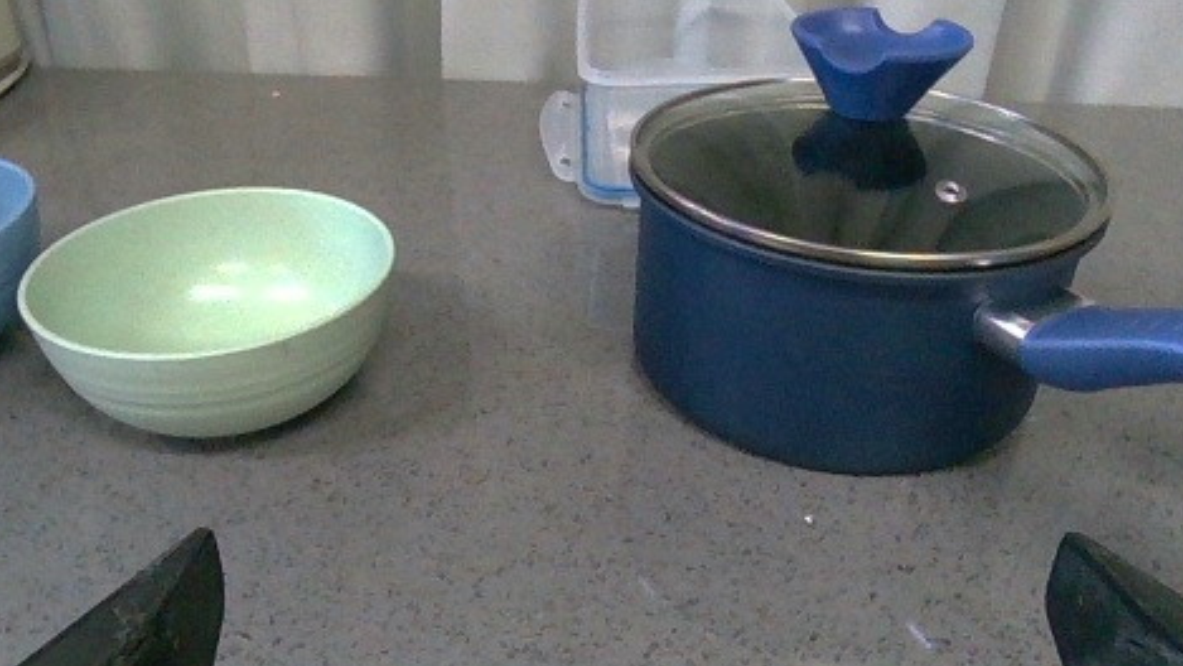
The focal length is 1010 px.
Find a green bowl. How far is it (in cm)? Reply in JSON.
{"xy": [210, 314], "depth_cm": 42.2}
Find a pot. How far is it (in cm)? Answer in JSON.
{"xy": [926, 339], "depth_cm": 31.3}
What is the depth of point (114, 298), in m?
0.395
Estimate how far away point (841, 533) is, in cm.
32.4
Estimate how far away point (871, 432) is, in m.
0.336
